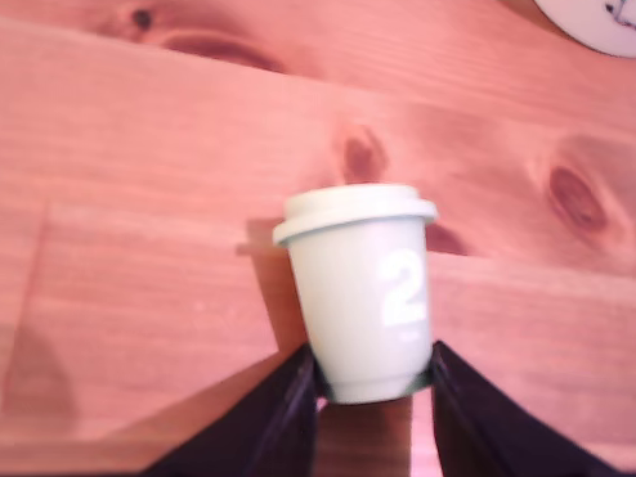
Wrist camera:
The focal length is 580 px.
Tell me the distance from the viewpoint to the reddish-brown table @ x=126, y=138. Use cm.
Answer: 14 cm.
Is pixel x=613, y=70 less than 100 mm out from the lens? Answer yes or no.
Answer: No.
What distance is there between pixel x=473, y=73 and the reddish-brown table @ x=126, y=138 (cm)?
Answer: 10 cm.
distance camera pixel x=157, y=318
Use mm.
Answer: 132 mm.
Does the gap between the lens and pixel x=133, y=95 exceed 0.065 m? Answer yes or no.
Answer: Yes.
